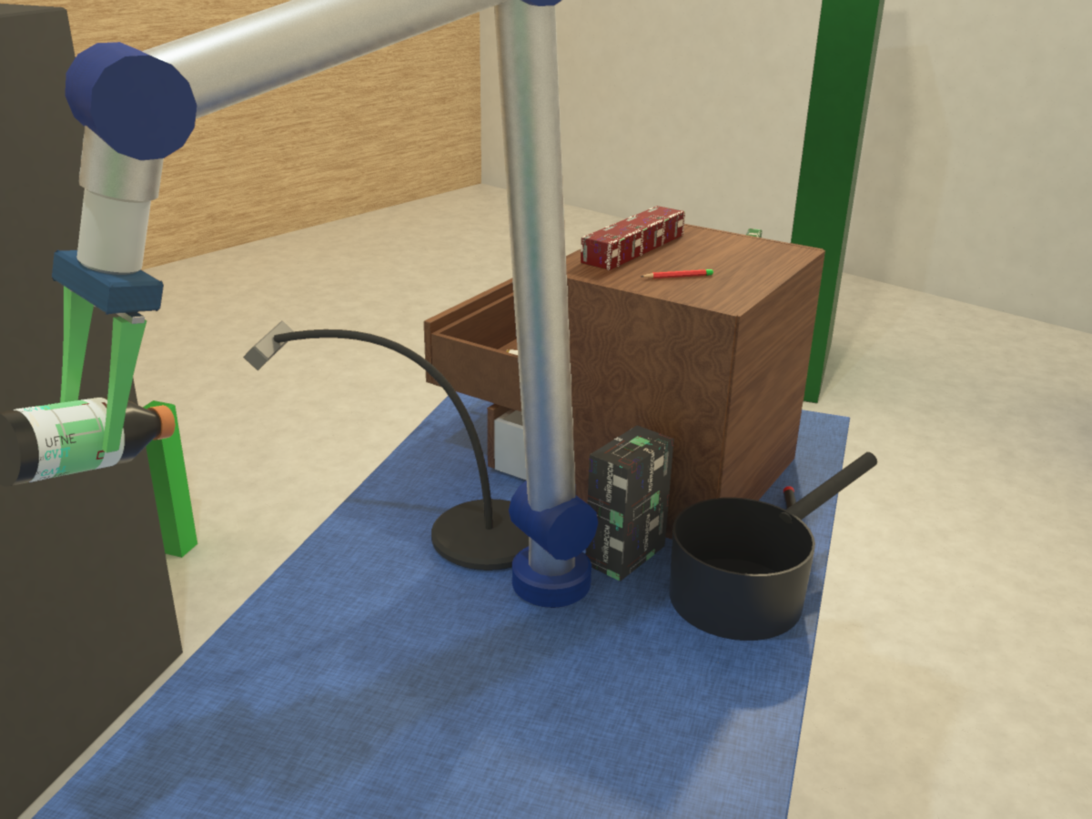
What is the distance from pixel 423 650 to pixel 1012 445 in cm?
262.9

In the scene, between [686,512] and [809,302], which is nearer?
[686,512]

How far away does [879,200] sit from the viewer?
14.743 feet

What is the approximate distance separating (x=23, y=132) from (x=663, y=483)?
1171mm

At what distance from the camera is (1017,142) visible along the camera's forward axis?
4.04 m

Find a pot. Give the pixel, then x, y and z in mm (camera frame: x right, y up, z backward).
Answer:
[748,551], at (265, -185, -1333)

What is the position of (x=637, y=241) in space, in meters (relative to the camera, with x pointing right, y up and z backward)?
(0.125, 0.229, -1.391)

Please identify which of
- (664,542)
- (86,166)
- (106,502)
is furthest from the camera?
(106,502)

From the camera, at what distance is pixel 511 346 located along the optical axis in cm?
167.1

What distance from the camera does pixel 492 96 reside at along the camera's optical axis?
227.60 inches

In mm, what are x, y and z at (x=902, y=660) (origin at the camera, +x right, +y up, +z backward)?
(807, -568, -2309)

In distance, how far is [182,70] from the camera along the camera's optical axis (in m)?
0.77

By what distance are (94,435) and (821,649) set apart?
1874 mm

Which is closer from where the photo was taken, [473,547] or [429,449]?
[473,547]

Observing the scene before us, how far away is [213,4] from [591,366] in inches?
151.44

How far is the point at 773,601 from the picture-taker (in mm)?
1179

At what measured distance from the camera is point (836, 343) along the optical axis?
12.995 ft

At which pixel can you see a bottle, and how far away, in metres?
(72,439), 0.833 metres

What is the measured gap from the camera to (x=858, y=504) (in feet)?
9.52
